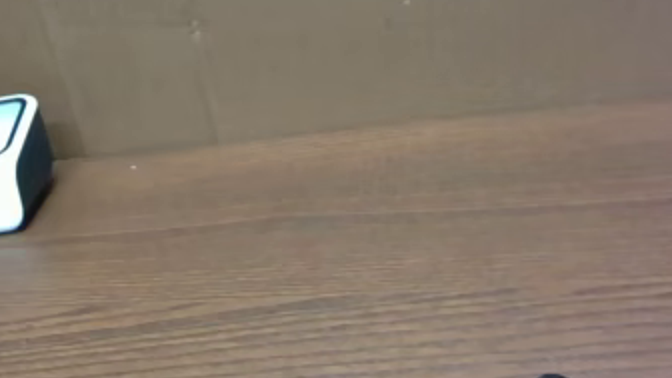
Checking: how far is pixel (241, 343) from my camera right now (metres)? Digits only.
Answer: 0.380
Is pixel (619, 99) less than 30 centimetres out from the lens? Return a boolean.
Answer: false
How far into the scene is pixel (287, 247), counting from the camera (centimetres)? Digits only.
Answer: 46.5
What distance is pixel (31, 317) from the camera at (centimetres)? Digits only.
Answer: 42.0
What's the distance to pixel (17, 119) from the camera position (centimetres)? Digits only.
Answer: 55.0
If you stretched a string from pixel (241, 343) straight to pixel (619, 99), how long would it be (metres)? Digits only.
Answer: 0.416
